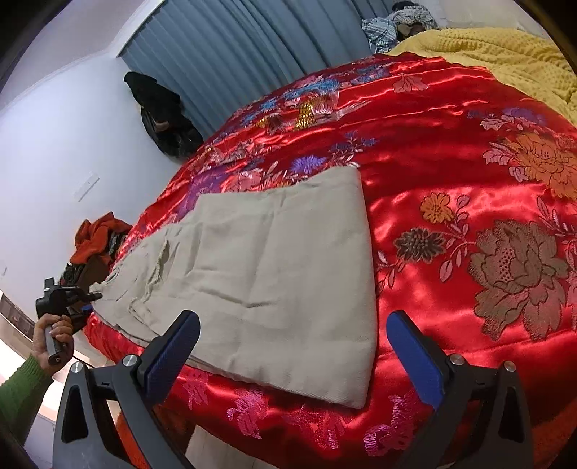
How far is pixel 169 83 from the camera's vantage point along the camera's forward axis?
6.226 feet

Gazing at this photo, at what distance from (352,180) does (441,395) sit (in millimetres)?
189

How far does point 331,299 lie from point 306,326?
0.082 ft

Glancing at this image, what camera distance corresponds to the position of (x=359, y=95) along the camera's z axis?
43.2 centimetres

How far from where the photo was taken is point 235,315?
7.27 inches

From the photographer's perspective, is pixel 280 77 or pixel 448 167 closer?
pixel 448 167

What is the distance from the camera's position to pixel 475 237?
12.4 centimetres

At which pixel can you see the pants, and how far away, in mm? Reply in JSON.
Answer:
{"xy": [273, 273], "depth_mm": 197}

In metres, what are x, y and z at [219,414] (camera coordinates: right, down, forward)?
(-0.057, 0.132, 0.134)

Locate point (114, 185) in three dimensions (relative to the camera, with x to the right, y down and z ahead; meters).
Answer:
(-1.783, -0.631, 1.660)

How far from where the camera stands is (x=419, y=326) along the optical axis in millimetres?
113

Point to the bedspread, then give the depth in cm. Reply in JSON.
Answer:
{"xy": [450, 152], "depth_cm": 18.5}

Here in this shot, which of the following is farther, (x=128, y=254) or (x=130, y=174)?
(x=130, y=174)

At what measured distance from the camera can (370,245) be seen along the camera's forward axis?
0.557 ft

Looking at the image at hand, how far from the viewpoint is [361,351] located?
0.118 metres

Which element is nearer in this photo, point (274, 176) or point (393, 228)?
point (393, 228)

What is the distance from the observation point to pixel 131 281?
345 millimetres

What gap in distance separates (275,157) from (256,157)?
7.2 cm

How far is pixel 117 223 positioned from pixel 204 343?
1.863 m
